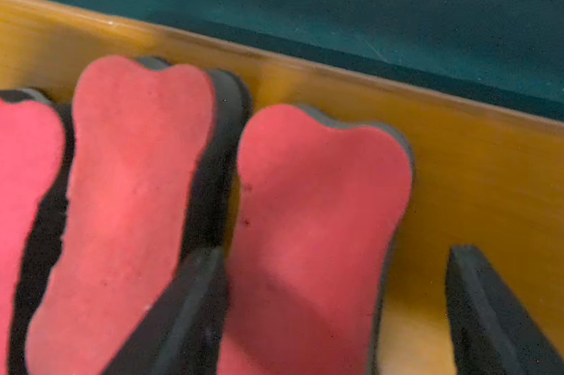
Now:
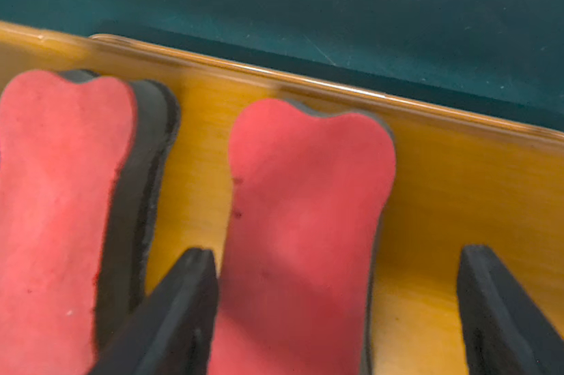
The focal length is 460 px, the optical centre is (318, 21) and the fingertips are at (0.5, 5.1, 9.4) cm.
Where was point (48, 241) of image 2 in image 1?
[125, 232]
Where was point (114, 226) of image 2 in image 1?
[192, 219]
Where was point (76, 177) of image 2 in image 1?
[153, 167]
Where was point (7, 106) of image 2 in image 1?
[84, 91]
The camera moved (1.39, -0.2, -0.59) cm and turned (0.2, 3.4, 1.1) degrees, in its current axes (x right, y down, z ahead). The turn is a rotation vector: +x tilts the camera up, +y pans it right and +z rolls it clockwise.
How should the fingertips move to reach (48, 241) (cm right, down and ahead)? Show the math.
In image 1: (125, 232)
Lens distortion: small
With the camera's turn undone = (125, 232) rotated by (-0.2, -3.4, -1.1) degrees = (96, 244)
Parallax in x = 96 - 48 = 48 px
Pixels from centre = 96 - 318 = -222 px
Depth = (focal length * move right - pixels from centre * move ahead) / parallax = (460 * 1.39 - (-222) * (-0.59)) / 48 = (639.4 - 130.98) / 48 = 508.42 / 48 = 10.6 cm
Right of the camera ≈ -6.3 cm
Down from the camera ≈ 4.8 cm
Offset = (right, down, depth) - fingertips = (-6.3, 4.8, 10.6) - (0.5, 5.1, 9.4) = (-6.8, -0.3, 1.2) cm
Between the fingers? no
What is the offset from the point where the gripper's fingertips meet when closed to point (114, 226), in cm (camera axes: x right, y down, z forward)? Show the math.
In image 1: (192, 219)
Lens distortion: small
With the camera's turn undone = (192, 219) rotated by (-0.2, -3.4, -1.1) degrees = (166, 227)
Parallax in x = 166 - 114 = 52 px
Pixels from centre = 166 - 318 = -152 px
Depth = (focal length * move right - pixels from centre * move ahead) / parallax = (460 * 1.39 - (-152) * (-0.59)) / 52 = (639.4 - 89.68) / 52 = 549.72 / 52 = 10.6 cm
Right of the camera ≈ -4.7 cm
Down from the camera ≈ 4.4 cm
Offset = (right, down, depth) - fingertips = (-4.7, 4.4, 10.6) - (0.5, 5.1, 9.4) = (-5.2, -0.7, 1.2) cm
Between the fingers? no
